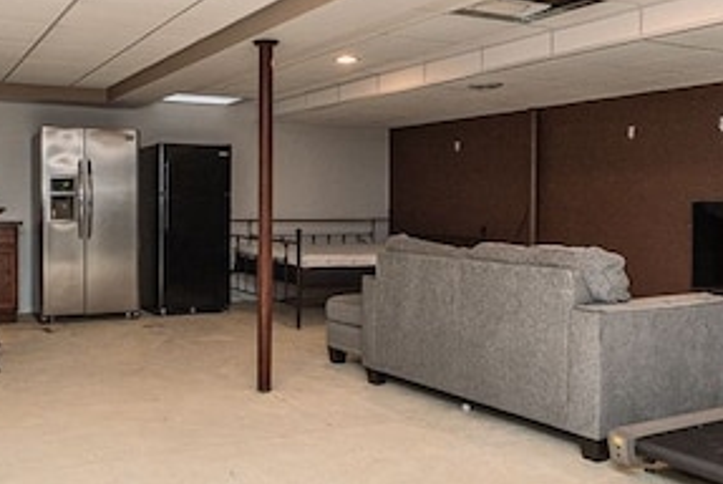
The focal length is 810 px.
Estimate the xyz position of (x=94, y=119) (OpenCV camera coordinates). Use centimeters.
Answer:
(-285, -130, 830)

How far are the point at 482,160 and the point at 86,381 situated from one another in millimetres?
5062

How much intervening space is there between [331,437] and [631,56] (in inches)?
127

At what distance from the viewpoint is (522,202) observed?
27.3 feet

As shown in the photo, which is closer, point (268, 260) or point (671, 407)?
point (671, 407)

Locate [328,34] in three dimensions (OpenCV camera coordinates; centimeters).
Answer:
(-22, -128, 499)

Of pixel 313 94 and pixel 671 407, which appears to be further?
pixel 313 94

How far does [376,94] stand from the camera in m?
7.20

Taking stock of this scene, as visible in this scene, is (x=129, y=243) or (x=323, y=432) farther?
(x=129, y=243)

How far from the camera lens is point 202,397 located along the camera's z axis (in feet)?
16.0

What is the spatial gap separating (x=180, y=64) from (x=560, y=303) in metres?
3.45

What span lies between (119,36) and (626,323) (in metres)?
3.61

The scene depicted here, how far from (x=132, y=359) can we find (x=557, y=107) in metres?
4.60

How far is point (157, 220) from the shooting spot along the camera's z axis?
7.95 meters

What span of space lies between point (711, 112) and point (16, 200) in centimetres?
628

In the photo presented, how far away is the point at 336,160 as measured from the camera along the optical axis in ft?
32.3

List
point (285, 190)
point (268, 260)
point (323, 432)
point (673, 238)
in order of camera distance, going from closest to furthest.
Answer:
point (323, 432)
point (268, 260)
point (673, 238)
point (285, 190)

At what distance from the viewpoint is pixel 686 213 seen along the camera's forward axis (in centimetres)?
689

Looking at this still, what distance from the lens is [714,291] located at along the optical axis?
21.1 ft

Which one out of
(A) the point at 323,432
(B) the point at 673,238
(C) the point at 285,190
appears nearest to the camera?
(A) the point at 323,432

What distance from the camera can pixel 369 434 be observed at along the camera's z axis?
14.0ft

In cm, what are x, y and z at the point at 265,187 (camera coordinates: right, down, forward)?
(-64, -35, 525)

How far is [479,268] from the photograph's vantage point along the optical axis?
182 inches
